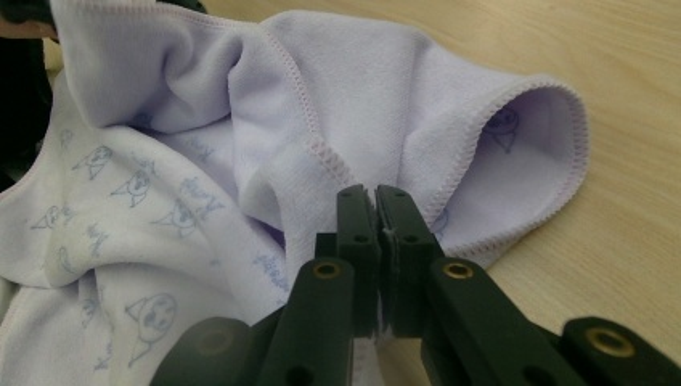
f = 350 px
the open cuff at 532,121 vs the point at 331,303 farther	open cuff at 532,121
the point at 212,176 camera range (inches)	7
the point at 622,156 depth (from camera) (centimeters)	15
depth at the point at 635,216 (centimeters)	13
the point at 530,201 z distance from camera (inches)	5
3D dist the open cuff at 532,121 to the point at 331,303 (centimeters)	13
